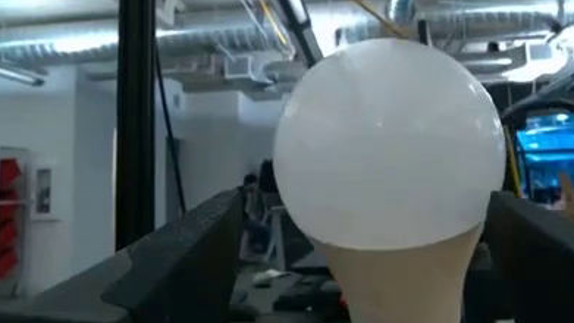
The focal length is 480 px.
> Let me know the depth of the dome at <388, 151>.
11.9cm.
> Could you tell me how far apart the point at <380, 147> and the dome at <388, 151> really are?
0.2cm.
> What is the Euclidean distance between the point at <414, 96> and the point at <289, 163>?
3.7cm.
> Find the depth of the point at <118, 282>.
6.7cm.
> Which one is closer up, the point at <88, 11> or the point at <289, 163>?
The point at <289, 163>.
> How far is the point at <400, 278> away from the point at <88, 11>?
537.9cm.
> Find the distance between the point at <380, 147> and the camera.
11.9cm.
